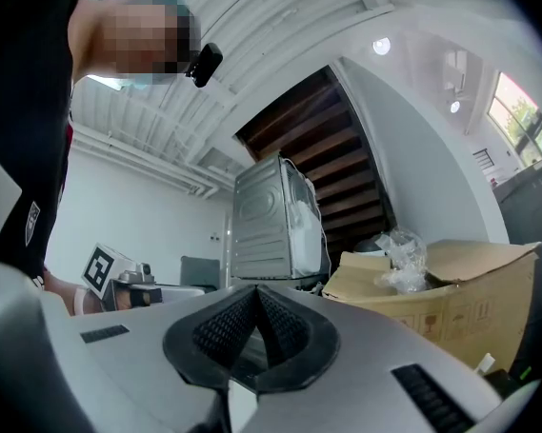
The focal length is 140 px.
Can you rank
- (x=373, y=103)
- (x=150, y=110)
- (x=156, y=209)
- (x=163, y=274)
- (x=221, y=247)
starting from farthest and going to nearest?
(x=221, y=247) > (x=156, y=209) > (x=163, y=274) > (x=150, y=110) > (x=373, y=103)

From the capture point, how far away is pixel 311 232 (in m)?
0.871

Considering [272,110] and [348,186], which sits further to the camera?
[348,186]

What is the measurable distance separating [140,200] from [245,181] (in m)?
1.830

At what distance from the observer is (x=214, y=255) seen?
7.738 ft

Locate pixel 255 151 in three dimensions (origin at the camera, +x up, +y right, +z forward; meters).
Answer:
(0.840, -0.193, 1.752)

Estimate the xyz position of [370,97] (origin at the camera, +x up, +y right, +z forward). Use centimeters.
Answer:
(97.1, 83.7, 84.7)

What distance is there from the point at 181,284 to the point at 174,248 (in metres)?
0.557

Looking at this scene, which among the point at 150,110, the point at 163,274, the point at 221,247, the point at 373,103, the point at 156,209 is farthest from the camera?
the point at 221,247

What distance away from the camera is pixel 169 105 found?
3.833 feet

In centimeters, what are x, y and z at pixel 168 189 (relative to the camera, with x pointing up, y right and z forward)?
(44.0, -171.9, 205.5)

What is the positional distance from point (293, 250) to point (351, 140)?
1.396m

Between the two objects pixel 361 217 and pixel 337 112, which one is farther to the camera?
pixel 361 217

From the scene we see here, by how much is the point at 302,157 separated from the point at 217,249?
2.031 meters

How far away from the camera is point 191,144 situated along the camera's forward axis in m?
1.747

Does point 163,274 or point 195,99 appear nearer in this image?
point 195,99

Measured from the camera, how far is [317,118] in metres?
1.338

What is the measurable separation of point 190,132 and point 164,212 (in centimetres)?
126.7

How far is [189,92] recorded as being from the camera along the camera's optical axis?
1.108m

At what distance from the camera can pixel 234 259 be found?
95.8cm

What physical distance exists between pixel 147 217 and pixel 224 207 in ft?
4.722

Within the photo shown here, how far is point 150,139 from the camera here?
151.4 cm

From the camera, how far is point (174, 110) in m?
1.256
